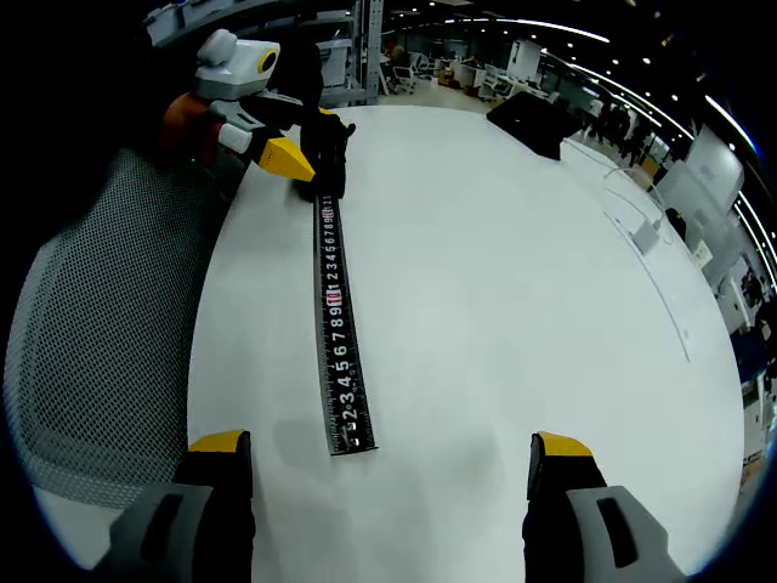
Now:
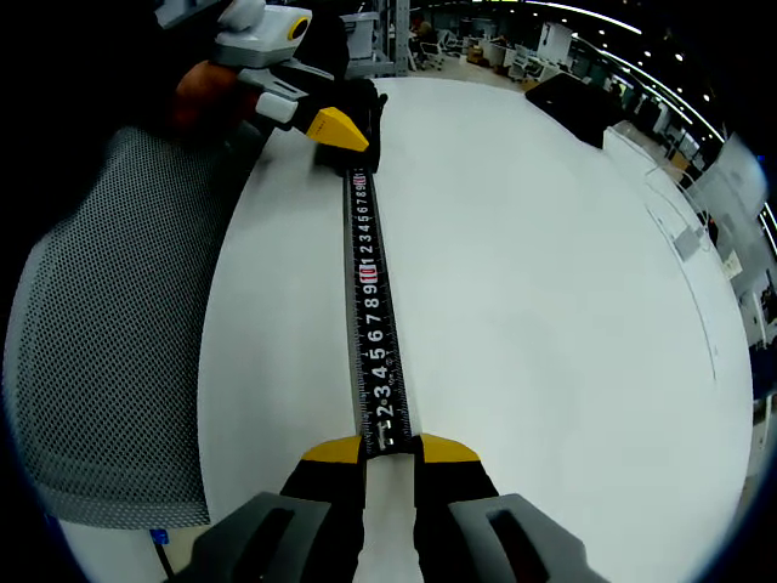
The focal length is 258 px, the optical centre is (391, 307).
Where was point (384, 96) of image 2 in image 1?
[352, 126]
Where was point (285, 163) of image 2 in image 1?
[264, 190]
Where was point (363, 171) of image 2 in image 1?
[331, 203]
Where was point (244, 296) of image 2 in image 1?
[227, 317]
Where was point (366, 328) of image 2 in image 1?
[332, 344]
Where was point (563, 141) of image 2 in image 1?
[525, 159]
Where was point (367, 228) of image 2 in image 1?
[333, 257]
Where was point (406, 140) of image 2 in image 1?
[371, 169]
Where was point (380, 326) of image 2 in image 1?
[344, 342]
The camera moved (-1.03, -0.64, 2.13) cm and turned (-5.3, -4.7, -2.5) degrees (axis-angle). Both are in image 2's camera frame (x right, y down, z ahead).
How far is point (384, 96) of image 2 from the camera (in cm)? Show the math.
In image 1: (352, 126)
Lens distortion: too large to triangulate
Depth: about 30.7 cm
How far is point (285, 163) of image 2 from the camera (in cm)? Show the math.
In image 1: (264, 190)
Lens distortion: too large to triangulate
Depth: about 22.9 cm
